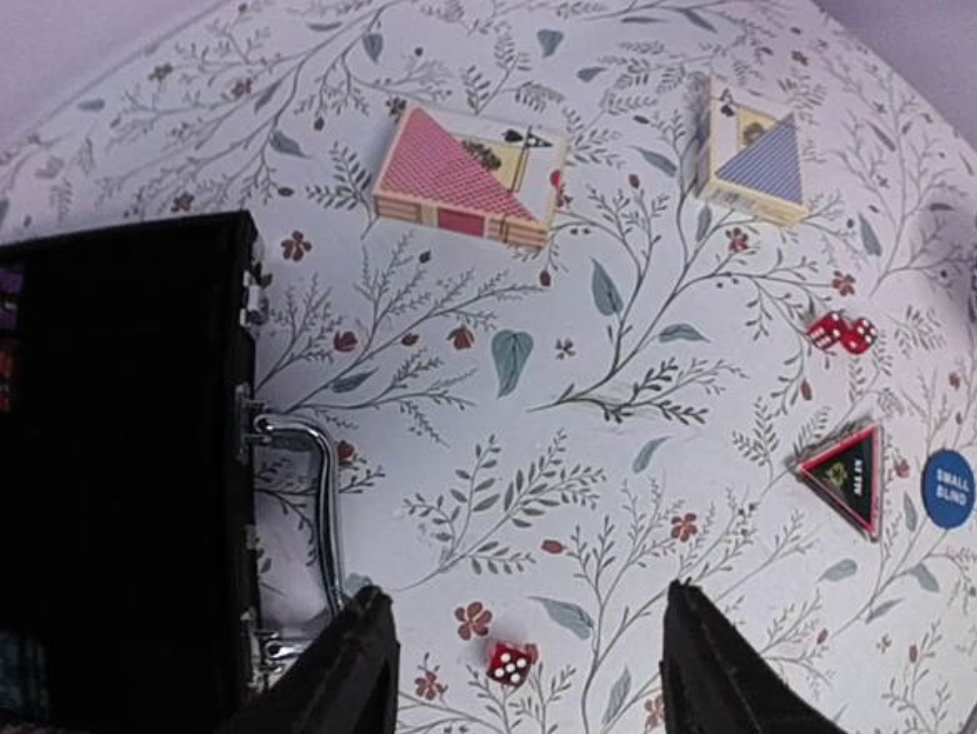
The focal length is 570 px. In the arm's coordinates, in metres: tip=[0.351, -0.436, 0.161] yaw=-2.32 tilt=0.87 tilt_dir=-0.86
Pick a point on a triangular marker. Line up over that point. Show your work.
Triangular marker: pixel (842, 474)
Where the gripper would land: (485, 583)
Error right in the picture: about 0.183 m
Error up in the picture: about 0.043 m
Picture right, in the arm's axes = (cos(yaw), sin(yaw)) = (cos(-2.32), sin(-2.32)) = (-0.681, -0.732)
Picture up, in the arm's axes = (-sin(yaw), cos(yaw)) = (0.732, -0.681)
Move = error right * picture right + error up * picture up = 0.183 * (-0.681, -0.732) + 0.043 * (0.732, -0.681) = (-0.093, -0.163) m
Goal = tip + move = (0.351, -0.436) + (-0.093, -0.163) = (0.258, -0.599) m
Distance to move = sqrt((-0.093)^2 + (-0.163)^2) = 0.188 m
Lined up already (within 0.02 m)? 0.188 >= 0.02, so no
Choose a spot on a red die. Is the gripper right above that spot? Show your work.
Red die: pixel (509, 663)
Where the gripper would land: (485, 583)
Error right in the picture: about 0.009 m
Error up in the picture: about -0.034 m
Picture right, in the arm's axes = (cos(yaw), sin(yaw)) = (cos(-2.32), sin(-2.32)) = (-0.681, -0.732)
Picture up, in the arm's axes = (-sin(yaw), cos(yaw)) = (0.732, -0.681)
Move = error right * picture right + error up * picture up = 0.009 * (-0.681, -0.732) + (-0.034) * (0.732, -0.681) = (-0.031, 0.017) m
Goal = tip + move = (0.351, -0.436) + (-0.031, 0.017) = (0.320, -0.419) m
Distance to move = sqrt((-0.031)^2 + 0.017^2) = 0.035 m
Lined up (within 0.02 m)? 0.035 >= 0.02, so no
